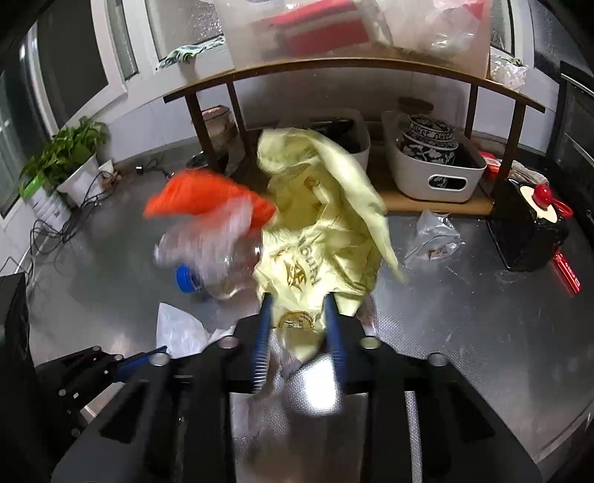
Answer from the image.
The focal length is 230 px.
Q: Is it pixel (362,336) or pixel (446,135) that's farther from the camera?
A: pixel (446,135)
Q: Range to pixel (423,326), in millimetres? A rough figure will do. Write numbers in words.
A: one hundred eighty millimetres
Q: Pixel (183,280) to pixel (353,65), how far, in millimetres? A rough figure will do. Write numbers in words.
A: two hundred sixty-three millimetres
Q: Give the depth of pixel (409,179) relative to the camera. I need it in millimetres. A rough figure will do. Write numbers in words.
A: two hundred sixty-six millimetres
Q: How far away does pixel (206,317) sit from the point where this was shot, in millimetres? A rough figure will do. Write numbers in words.
A: two hundred eighteen millimetres
